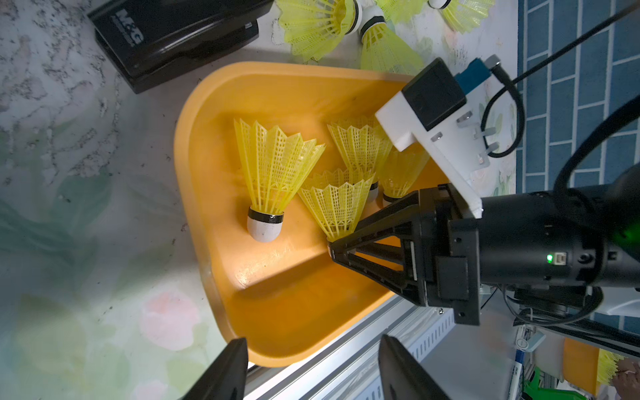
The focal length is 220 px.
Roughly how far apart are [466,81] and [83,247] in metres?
0.250

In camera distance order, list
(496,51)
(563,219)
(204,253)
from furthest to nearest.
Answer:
(496,51) > (563,219) > (204,253)

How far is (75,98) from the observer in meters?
0.125

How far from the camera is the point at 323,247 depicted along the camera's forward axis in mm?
227

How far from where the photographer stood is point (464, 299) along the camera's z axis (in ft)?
0.460

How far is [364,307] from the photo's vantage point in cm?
17.6

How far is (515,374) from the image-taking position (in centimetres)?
63.9

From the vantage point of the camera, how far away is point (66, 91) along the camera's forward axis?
0.123 meters

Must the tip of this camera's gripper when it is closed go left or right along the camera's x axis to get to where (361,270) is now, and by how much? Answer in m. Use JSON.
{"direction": "right", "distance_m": 0.041}

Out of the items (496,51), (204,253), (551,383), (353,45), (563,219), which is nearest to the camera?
(204,253)

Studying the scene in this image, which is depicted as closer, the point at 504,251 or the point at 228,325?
the point at 228,325

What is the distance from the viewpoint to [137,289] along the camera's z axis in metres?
0.147

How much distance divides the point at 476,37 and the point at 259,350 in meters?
0.545

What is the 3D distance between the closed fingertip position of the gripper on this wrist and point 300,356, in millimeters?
56

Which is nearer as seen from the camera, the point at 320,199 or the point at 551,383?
the point at 320,199

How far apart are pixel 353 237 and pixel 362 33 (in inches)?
7.74

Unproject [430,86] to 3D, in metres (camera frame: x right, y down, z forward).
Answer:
(0.074, -0.075, 0.141)

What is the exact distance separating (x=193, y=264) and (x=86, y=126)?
0.326 feet

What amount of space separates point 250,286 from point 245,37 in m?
0.177

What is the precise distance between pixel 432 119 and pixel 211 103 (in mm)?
132

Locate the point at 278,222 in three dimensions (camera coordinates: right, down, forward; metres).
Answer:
(-0.026, 0.006, 0.167)

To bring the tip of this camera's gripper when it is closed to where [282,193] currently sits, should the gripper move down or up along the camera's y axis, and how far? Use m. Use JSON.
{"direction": "up", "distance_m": 0.064}

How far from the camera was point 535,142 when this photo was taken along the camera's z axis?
545 millimetres

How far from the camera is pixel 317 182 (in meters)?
0.203

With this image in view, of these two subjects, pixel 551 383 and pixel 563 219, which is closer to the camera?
pixel 563 219

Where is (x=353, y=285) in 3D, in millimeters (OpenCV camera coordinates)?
(36, 60, 200)

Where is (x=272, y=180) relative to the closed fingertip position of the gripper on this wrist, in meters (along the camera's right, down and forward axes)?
(-0.028, -0.072, 0.059)
